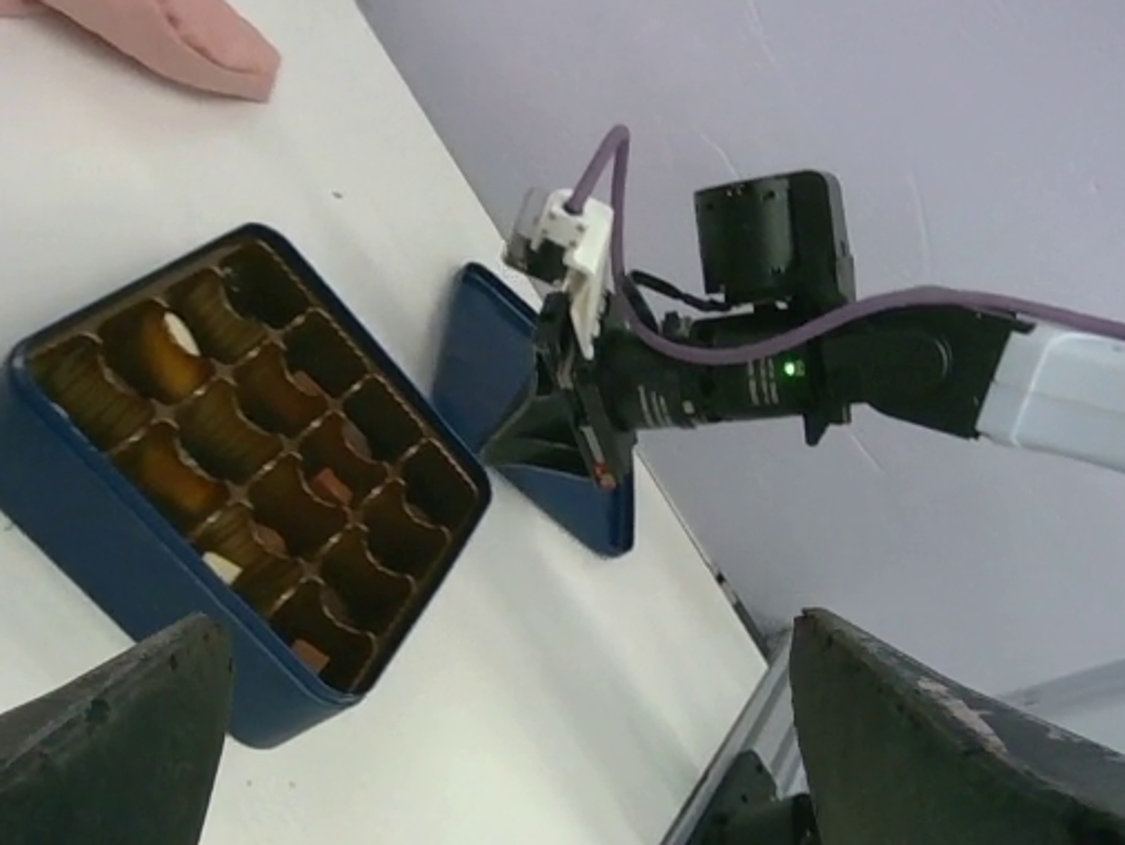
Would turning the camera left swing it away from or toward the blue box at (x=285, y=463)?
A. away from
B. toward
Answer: B
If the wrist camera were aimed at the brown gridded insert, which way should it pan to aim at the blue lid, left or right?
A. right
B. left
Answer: A
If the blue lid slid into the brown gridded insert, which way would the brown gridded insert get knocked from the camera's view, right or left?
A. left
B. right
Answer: A
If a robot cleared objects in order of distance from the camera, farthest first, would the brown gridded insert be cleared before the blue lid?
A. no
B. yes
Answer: A
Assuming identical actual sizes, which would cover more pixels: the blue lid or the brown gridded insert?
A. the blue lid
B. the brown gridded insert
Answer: B
